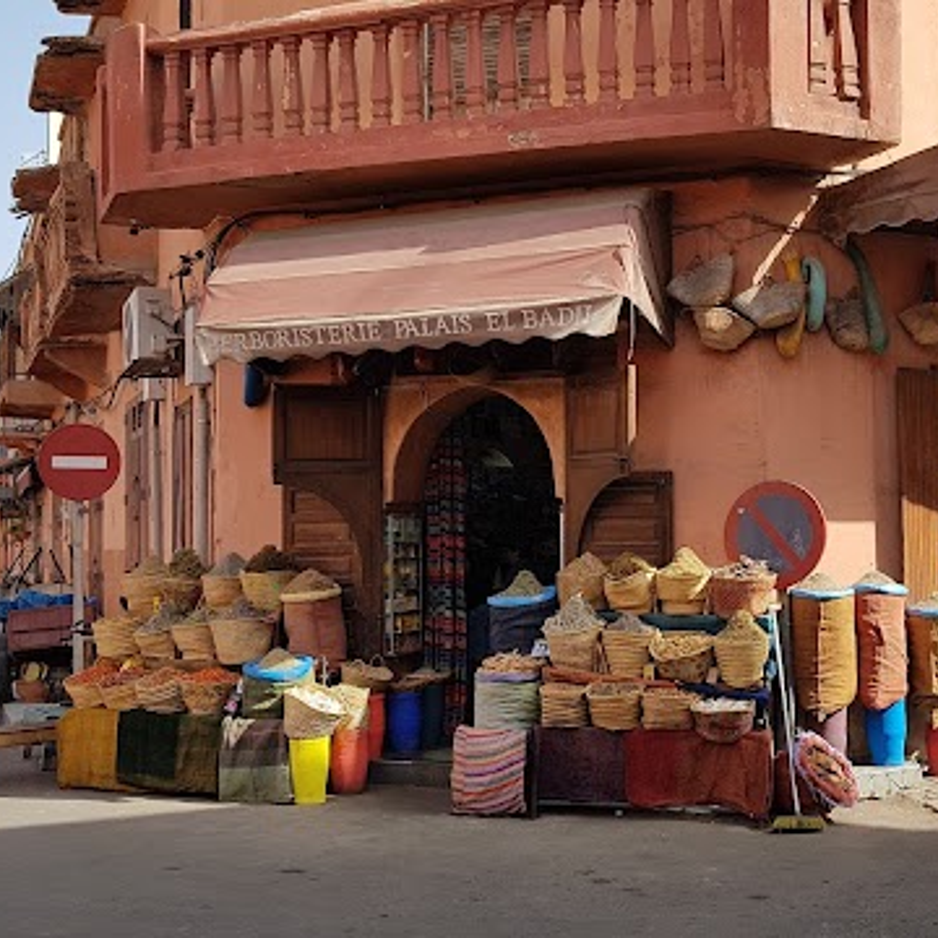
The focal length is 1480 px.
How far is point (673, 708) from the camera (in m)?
8.609
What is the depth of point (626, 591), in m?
9.242
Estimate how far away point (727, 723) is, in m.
8.414
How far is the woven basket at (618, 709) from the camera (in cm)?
868.8
